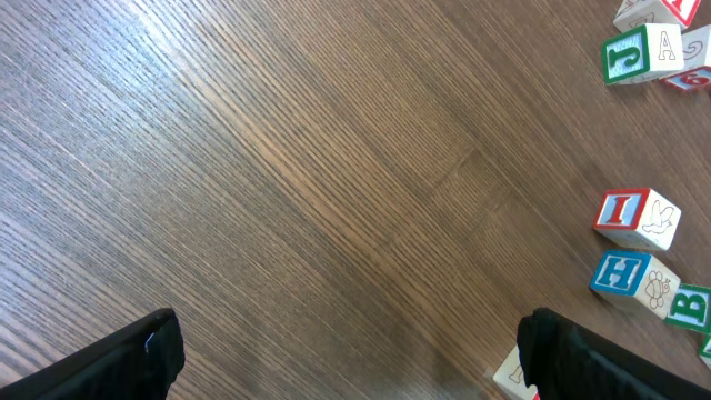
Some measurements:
What's the sideways correction so the jaws line up with the green-lettered cube located at column 690, row 311?
1. 23.1 centimeters left 2. 23.1 centimeters right
Answer: 2
After going 7.9 centimeters forward, am I still short of the green-lettered cube located at column 690, row 311?
1. Yes 2. No
Answer: 1
